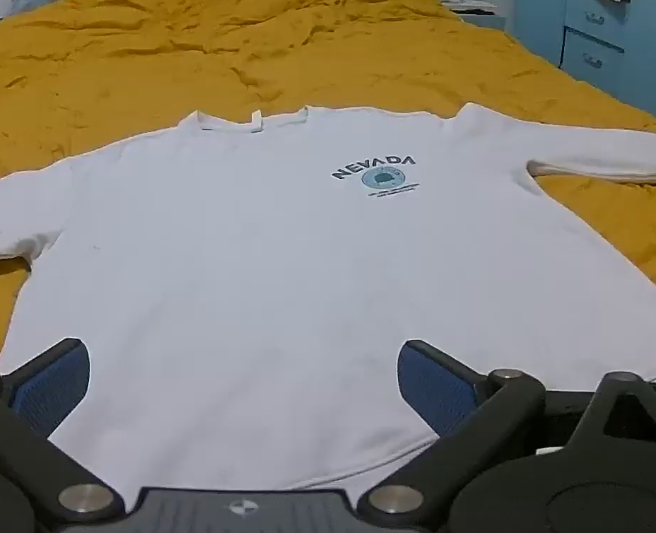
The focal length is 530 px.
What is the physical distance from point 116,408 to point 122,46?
1.147 meters

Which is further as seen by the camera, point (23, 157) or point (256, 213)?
point (23, 157)

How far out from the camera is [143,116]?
30.09 inches

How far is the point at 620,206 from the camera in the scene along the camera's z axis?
1.704 ft

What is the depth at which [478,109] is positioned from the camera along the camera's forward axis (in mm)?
708

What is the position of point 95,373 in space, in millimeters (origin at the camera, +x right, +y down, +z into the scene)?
(-144, 70, 306)

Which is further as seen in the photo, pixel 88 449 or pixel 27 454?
pixel 88 449

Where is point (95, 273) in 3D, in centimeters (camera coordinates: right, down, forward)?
(-19.6, 0.8, 41.8)

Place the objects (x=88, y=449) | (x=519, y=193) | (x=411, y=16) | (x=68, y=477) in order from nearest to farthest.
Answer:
(x=68, y=477)
(x=88, y=449)
(x=519, y=193)
(x=411, y=16)

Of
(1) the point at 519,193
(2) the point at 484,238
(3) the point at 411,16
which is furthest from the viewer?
(3) the point at 411,16

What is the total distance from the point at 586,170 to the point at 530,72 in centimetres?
48.6

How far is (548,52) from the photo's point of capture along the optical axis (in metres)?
2.181

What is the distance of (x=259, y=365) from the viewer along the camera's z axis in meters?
0.320

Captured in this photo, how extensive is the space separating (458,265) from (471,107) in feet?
1.214

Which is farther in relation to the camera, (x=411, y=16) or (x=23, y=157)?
(x=411, y=16)

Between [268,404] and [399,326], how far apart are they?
0.111 meters

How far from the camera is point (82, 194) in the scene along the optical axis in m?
0.546

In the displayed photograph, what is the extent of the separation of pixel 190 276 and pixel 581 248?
0.342 meters

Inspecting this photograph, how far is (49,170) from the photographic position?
1.931ft

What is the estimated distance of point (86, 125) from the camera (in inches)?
29.15

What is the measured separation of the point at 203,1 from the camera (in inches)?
56.69

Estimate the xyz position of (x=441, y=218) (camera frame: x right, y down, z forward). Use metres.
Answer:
(0.111, -0.045, 0.507)

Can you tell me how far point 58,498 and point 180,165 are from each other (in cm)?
58.9
